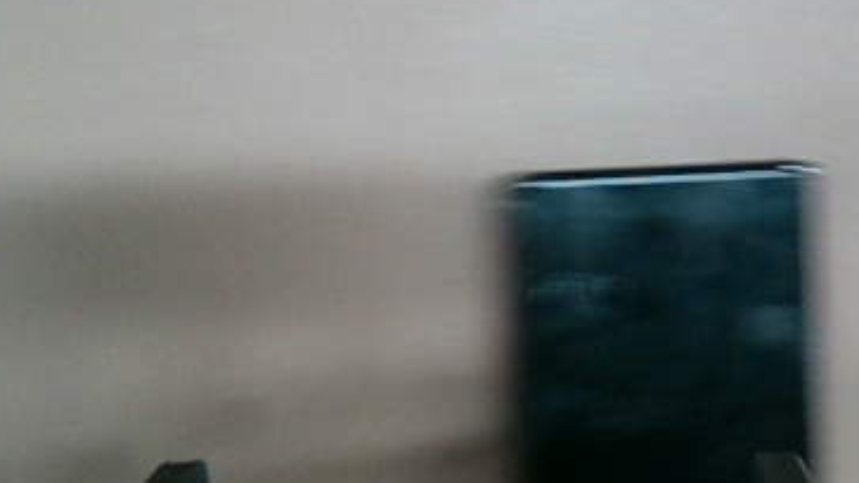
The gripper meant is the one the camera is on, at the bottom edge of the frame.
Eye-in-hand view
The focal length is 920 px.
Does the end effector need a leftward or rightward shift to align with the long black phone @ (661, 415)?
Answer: Easy: right.
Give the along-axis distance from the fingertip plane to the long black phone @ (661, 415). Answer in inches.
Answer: About 1.8 inches.
